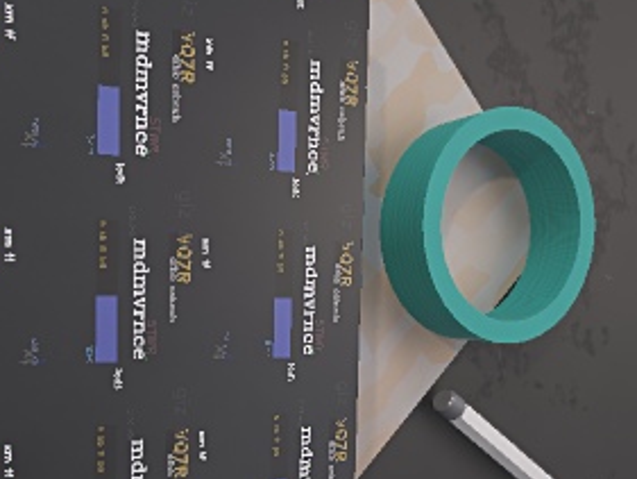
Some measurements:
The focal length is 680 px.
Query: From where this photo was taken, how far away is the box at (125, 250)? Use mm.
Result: 186
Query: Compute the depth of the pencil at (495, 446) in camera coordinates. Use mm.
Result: 309
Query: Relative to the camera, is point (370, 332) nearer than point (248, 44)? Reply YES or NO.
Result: NO
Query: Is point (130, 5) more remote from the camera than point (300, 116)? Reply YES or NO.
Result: NO
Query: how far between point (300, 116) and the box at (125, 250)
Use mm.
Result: 72
